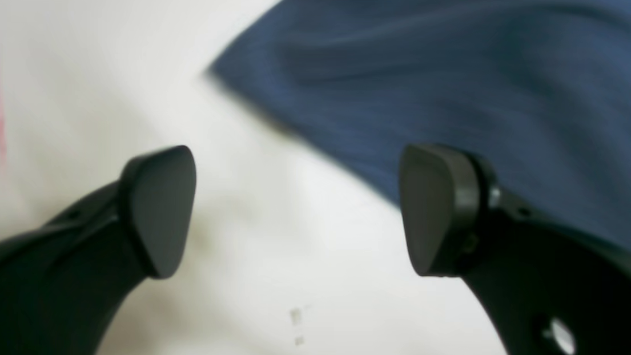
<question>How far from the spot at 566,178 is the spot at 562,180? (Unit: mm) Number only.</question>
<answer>3</answer>
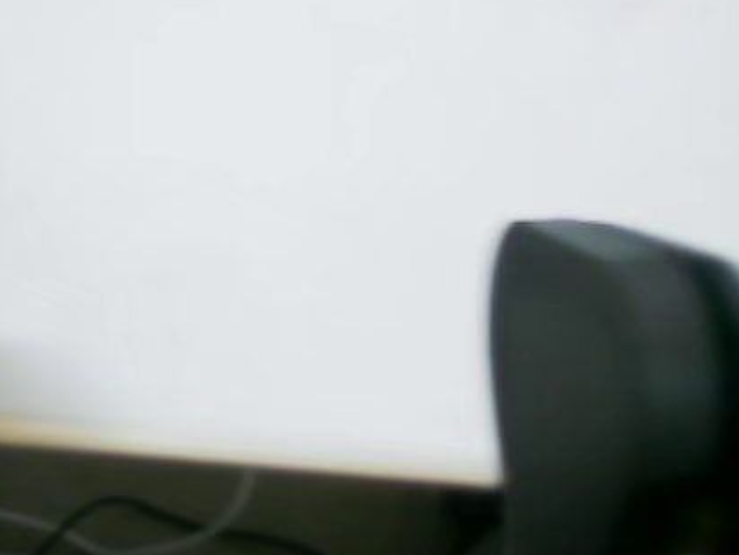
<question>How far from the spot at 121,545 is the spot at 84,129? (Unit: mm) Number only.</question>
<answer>721</answer>
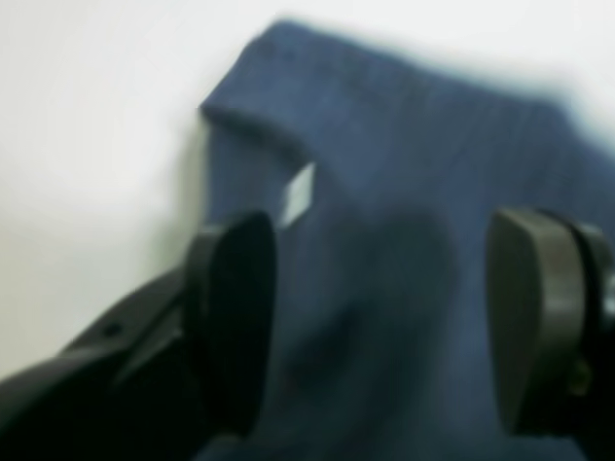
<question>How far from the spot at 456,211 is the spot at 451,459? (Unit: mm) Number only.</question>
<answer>96</answer>
